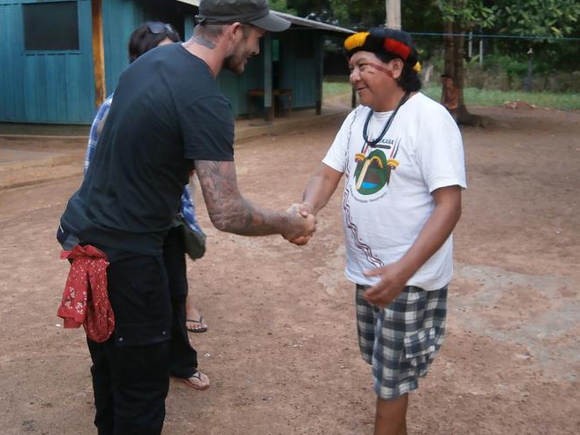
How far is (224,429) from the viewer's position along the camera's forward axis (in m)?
2.97

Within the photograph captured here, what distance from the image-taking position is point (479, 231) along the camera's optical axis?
625 cm

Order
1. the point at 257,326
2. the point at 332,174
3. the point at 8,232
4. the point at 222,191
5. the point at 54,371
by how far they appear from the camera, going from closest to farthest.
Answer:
1. the point at 222,191
2. the point at 332,174
3. the point at 54,371
4. the point at 257,326
5. the point at 8,232

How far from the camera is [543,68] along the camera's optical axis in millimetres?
27810

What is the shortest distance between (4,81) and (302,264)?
10.3 m

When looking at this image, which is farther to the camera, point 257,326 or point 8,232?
point 8,232

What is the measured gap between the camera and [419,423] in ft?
9.77

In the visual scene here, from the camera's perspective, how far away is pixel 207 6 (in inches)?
81.8

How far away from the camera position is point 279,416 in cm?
306

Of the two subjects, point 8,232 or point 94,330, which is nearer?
point 94,330

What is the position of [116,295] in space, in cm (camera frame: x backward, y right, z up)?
(-210, -54, -24)

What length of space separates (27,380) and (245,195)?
4.69 metres

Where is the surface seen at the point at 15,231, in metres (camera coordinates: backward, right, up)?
(-6.30, -2.59, -0.13)

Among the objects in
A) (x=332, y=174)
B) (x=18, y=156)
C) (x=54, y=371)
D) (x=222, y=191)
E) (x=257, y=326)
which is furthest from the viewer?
(x=18, y=156)

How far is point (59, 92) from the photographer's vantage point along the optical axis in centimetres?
1269

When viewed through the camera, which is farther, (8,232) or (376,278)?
(8,232)

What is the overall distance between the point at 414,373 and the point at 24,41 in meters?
12.5

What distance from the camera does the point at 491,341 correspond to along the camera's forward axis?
12.5 ft

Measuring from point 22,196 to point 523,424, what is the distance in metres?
6.72

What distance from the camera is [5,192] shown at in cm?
826

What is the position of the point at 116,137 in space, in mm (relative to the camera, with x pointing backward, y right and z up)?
(-2027, -533, 247)

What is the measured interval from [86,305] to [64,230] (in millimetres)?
285

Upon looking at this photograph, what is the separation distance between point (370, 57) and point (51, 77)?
11661 millimetres
